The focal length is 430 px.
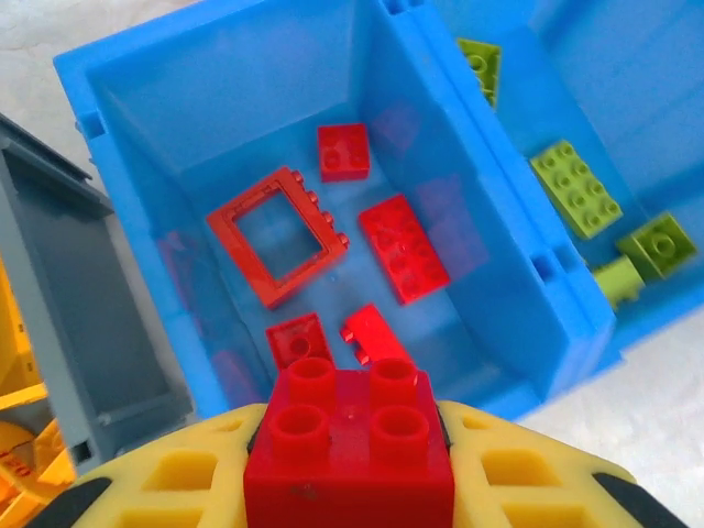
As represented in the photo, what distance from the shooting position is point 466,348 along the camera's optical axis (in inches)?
10.67

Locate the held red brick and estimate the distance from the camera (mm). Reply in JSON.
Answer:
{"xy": [350, 440], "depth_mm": 70}

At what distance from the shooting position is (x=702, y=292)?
0.232 m

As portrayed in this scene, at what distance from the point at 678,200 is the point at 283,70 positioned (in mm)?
251

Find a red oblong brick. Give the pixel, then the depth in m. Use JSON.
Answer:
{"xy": [404, 248], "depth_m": 0.262}

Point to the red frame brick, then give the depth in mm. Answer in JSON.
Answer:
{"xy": [281, 233], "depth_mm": 277}

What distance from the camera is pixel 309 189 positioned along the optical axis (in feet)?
0.938

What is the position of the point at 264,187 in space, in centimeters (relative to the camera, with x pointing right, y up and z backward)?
(-4.8, 4.6, -25.4)

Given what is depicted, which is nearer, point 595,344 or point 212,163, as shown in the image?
point 595,344

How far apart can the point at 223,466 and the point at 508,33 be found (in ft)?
1.133

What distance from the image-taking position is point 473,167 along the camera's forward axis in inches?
7.08

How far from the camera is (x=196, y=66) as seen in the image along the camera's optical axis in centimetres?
21.2

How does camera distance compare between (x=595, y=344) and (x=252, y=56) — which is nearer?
(x=595, y=344)

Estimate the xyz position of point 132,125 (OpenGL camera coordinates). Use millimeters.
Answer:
(-109, 72, -220)

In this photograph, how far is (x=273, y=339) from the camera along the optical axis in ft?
0.820

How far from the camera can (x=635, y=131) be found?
271mm

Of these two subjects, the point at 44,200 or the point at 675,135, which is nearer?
the point at 44,200

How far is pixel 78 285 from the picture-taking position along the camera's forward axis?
198 millimetres

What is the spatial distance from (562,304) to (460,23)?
0.205 metres

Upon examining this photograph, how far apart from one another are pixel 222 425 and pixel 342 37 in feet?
0.712
